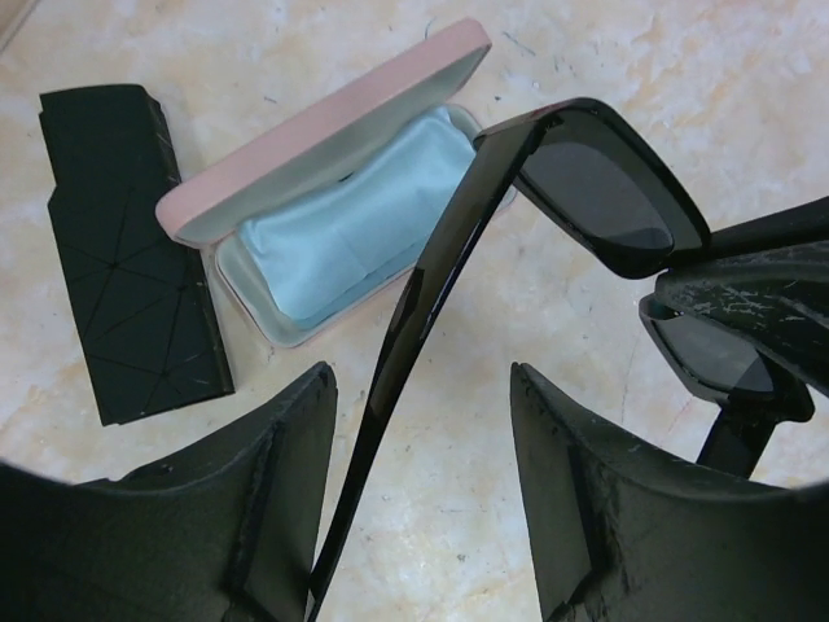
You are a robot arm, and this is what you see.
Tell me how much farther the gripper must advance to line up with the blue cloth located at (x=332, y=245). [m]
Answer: 0.123 m or so.
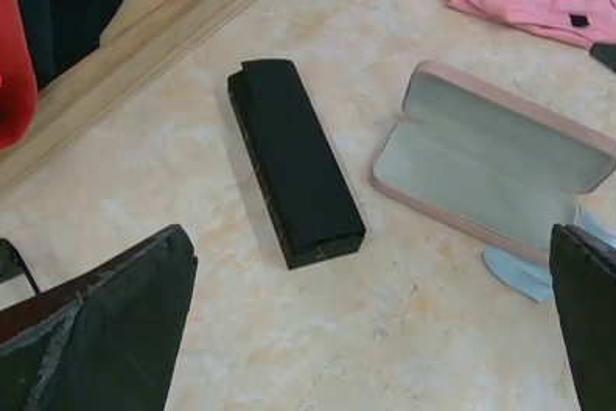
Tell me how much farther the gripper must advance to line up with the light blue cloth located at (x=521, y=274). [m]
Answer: 0.147 m or so.
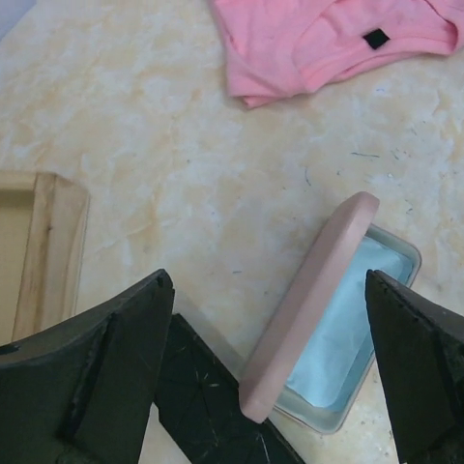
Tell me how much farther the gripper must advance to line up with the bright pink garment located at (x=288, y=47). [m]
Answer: 0.265 m or so.
